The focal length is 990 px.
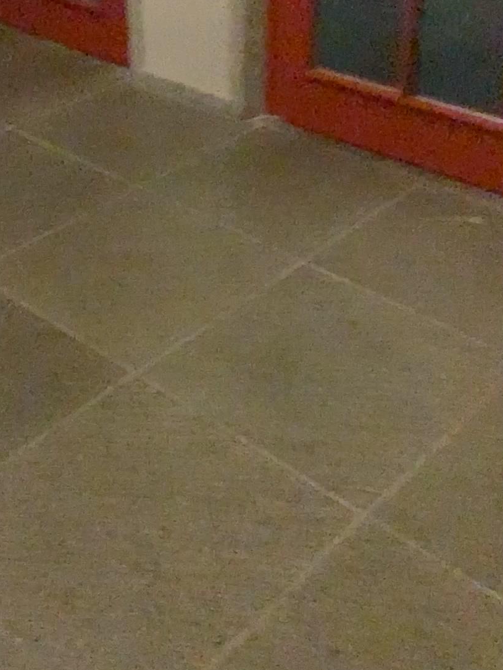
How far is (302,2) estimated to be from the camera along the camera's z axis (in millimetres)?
3275

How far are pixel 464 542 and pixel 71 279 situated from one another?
1.33 meters

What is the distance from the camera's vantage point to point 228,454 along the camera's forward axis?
7.32 ft

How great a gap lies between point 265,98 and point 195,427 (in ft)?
5.33

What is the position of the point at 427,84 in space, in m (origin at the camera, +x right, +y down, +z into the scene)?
(0.58, -0.83, 3.25)

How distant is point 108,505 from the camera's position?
2100mm

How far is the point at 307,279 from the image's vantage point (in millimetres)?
2785

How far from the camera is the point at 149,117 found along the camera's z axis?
11.9ft

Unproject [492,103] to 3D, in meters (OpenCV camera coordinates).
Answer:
(0.75, -0.72, 3.07)

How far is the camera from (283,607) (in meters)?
1.90

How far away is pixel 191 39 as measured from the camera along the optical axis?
3.58 m

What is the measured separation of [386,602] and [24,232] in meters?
1.64

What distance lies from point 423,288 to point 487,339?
26 cm

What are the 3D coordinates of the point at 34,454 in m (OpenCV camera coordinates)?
(-0.49, 0.27, 2.22)

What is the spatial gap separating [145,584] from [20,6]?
10.2 feet

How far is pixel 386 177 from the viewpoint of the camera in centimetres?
327

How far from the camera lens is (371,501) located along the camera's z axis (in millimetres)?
2124
